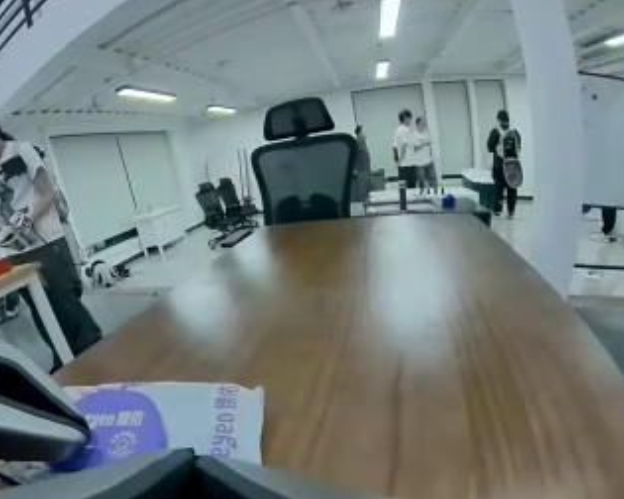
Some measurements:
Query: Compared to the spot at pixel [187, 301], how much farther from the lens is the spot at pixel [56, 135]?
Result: 313.9 cm
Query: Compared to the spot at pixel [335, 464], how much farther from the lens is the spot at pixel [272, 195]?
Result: 141.9 cm
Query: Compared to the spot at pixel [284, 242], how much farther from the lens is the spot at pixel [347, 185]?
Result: 77.4 cm
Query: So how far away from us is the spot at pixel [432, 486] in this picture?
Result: 15.0 cm
